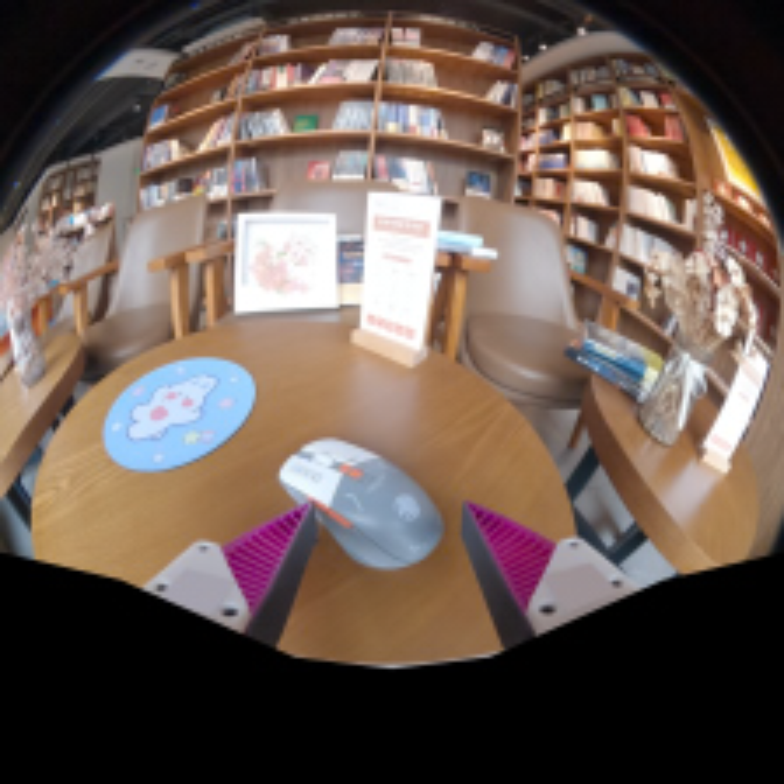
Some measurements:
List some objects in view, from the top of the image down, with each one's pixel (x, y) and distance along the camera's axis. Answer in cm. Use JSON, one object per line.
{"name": "book", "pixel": [316, 169], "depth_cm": 156.2}
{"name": "book", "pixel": [477, 183], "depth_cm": 155.5}
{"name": "brown leather chair", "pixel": [348, 201], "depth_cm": 86.2}
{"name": "white menu sign", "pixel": [400, 236], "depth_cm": 33.7}
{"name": "book", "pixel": [348, 246], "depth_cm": 84.0}
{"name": "white framed picture", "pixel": [285, 260], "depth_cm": 75.0}
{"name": "brown leather chair", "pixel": [519, 320], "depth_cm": 92.7}
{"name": "wooden sign holder", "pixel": [393, 351], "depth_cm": 40.6}
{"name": "round blue mouse pad", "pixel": [176, 414], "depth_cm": 26.8}
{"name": "gray computer mouse", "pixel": [365, 502], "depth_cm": 18.2}

